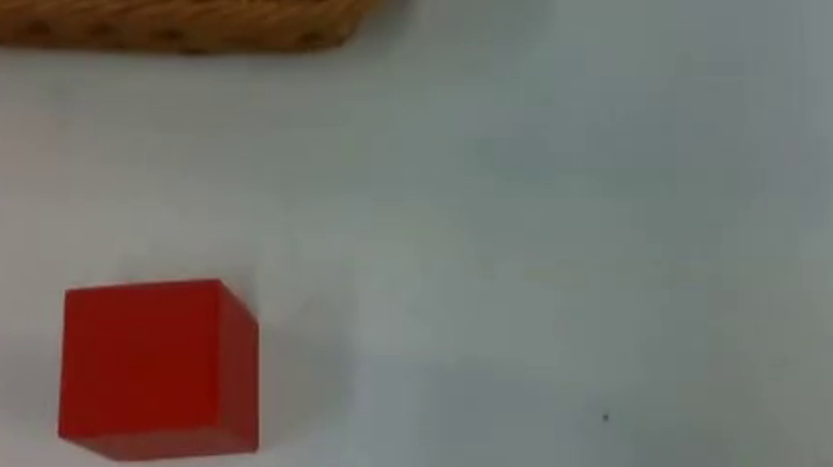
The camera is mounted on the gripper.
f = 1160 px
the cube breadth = 6.4 cm
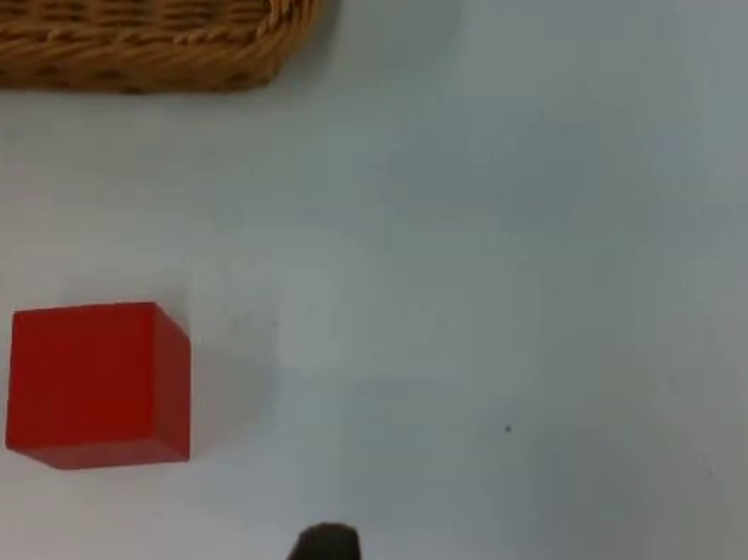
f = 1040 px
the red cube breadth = 6.5 cm
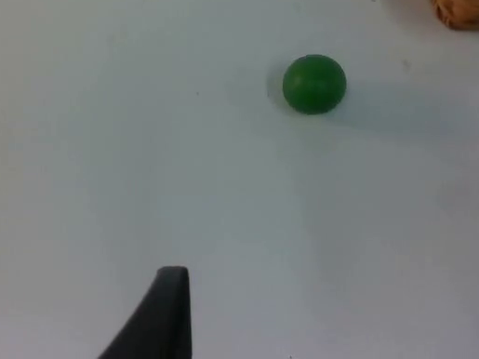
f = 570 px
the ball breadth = 4.4 cm
